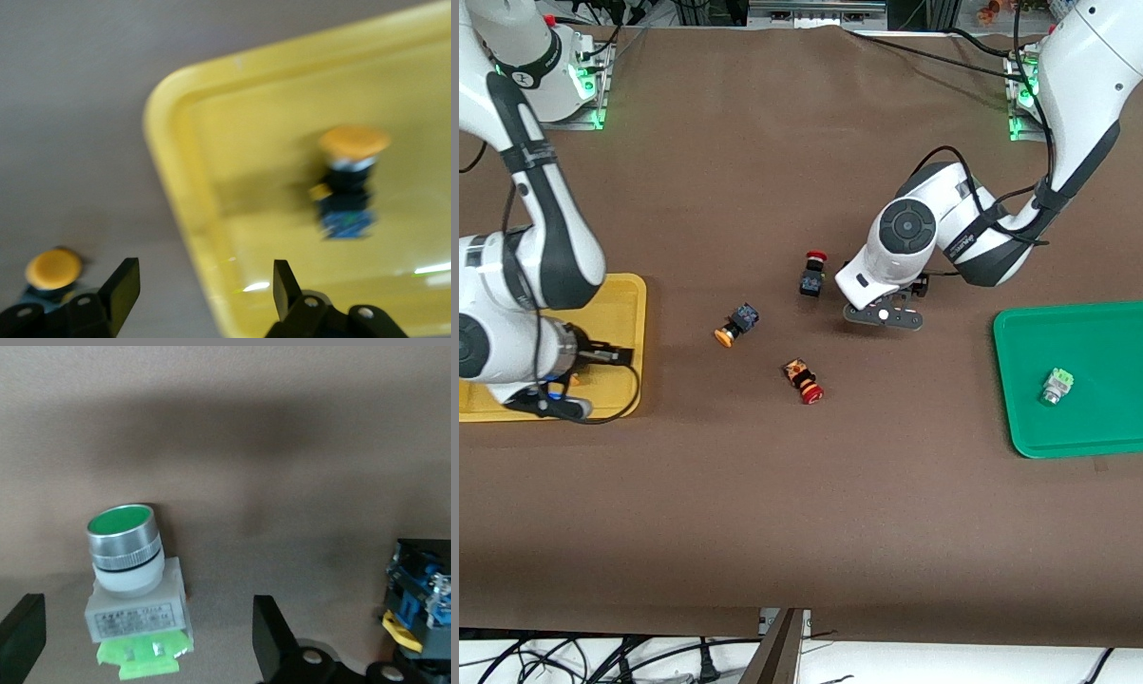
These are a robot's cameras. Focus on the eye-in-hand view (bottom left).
To aim the arm at the pale green button at [123, 561], jog it 0.3 in left and 1.1 in up.
The camera sees the pale green button at [123, 561] at a depth of 5.6 in.
